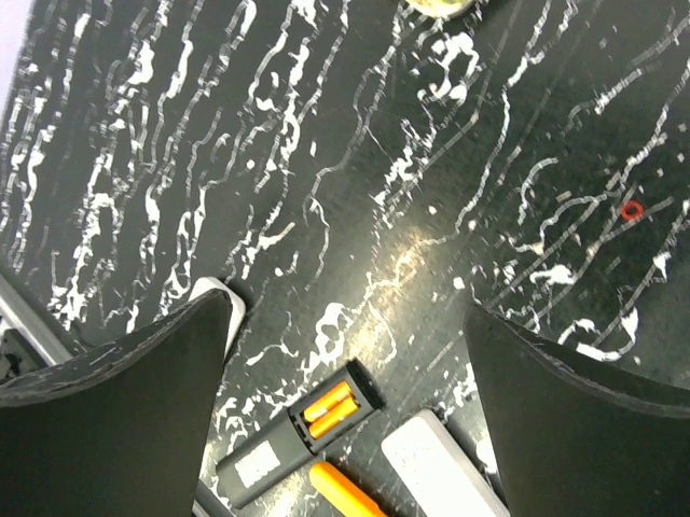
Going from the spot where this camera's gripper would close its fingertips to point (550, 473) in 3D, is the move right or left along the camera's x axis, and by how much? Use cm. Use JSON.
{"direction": "right", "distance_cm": 4.4}

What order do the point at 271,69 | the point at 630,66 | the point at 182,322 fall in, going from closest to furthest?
the point at 182,322
the point at 630,66
the point at 271,69

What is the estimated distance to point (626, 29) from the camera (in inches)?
8.61

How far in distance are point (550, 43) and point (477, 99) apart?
48 mm

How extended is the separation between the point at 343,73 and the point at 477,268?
16.6 cm

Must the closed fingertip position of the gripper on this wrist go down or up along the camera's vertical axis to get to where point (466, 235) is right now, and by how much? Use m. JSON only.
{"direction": "up", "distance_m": 0.036}

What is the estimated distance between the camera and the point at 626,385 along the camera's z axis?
77 millimetres

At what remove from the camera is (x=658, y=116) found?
21.2cm

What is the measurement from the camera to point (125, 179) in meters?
0.411

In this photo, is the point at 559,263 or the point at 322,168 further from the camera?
the point at 322,168

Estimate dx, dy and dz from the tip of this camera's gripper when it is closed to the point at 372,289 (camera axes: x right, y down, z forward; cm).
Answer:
(1.7, -0.2, 13.6)

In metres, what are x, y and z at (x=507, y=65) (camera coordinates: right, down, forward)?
(0.093, -0.116, 0.246)

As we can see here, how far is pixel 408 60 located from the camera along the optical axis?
276mm

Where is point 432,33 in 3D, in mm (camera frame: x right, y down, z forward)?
(53, -147, 268)

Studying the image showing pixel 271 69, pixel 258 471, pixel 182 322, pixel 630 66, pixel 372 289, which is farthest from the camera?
pixel 271 69

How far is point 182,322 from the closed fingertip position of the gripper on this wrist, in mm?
54

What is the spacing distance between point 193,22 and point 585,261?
0.369 meters

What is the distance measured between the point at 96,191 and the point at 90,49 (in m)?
0.154

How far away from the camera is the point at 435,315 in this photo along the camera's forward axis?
26.5cm

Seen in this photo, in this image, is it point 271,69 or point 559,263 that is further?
point 271,69

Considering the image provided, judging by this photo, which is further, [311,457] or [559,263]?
[311,457]

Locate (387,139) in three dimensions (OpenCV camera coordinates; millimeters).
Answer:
(26, -82, 281)

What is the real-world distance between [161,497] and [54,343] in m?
0.453

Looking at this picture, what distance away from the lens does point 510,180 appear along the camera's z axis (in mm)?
245

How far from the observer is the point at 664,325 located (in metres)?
0.209

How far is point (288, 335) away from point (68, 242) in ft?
1.001

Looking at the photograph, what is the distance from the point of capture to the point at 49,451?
0.063 m
